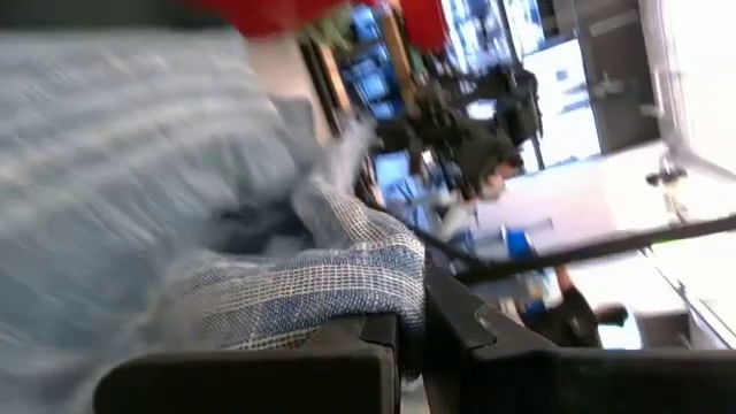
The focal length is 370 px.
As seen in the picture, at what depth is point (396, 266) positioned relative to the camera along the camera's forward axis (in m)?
0.09

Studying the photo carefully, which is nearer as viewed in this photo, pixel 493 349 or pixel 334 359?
pixel 334 359

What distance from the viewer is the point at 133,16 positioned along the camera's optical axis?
0.836 ft

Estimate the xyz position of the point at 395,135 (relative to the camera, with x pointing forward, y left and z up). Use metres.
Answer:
(0.614, -0.039, 0.125)

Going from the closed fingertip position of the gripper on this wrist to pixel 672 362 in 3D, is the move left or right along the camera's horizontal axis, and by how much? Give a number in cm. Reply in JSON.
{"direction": "right", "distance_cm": 1.8}

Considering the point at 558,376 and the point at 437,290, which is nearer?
the point at 558,376

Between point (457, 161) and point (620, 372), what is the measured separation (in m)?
0.54

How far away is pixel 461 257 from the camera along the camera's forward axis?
2.883 feet

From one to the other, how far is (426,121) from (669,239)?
62.1 centimetres

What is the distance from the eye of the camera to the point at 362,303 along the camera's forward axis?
74mm

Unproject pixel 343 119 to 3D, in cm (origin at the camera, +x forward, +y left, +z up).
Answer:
(87.6, 6.6, 21.5)

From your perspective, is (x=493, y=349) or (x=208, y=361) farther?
(x=493, y=349)

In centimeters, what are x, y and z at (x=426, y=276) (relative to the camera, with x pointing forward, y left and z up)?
(8.9, -1.3, -1.6)

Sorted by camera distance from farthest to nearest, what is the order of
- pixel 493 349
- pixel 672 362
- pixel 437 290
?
1. pixel 437 290
2. pixel 493 349
3. pixel 672 362

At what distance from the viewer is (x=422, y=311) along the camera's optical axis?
3.22 inches

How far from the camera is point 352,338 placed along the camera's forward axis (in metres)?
0.06

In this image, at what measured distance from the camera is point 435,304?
7.6cm

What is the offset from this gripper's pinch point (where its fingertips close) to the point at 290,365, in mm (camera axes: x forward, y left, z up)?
(-75, 18, 5)

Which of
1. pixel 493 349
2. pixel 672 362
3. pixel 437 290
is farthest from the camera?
pixel 437 290

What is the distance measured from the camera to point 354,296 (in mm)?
75

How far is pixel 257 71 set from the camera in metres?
0.61

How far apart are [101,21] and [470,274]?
79.8 centimetres

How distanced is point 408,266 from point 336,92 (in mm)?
829

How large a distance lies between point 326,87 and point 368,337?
2.763ft

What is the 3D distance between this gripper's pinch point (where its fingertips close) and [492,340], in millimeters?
51

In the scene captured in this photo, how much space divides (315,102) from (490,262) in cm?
52.7
